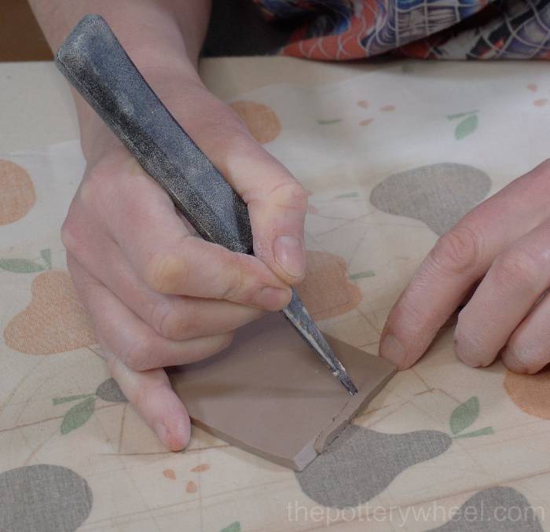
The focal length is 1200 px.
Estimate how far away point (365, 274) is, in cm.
56.2
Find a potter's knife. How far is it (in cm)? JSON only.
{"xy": [169, 153], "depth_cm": 45.6}
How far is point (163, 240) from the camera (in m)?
0.46
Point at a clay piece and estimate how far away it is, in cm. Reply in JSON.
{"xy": [277, 391], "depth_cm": 49.6}
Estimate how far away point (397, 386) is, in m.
0.51
